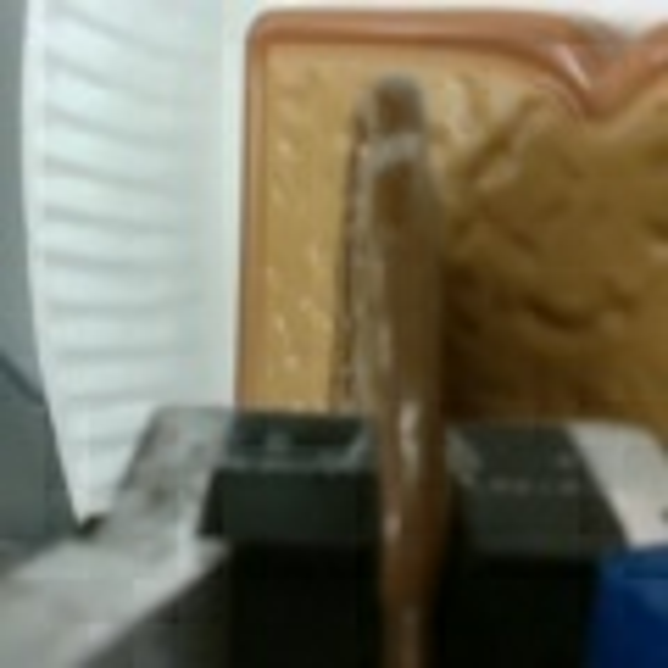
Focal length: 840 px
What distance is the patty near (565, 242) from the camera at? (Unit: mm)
~93 millimetres.
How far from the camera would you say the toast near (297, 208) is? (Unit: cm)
~11.3 centimetres.
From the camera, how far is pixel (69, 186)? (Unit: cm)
~15.4 centimetres.
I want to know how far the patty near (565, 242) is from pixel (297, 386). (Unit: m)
~0.044 metres.
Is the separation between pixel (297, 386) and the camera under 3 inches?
No.
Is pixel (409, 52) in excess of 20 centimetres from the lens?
No.
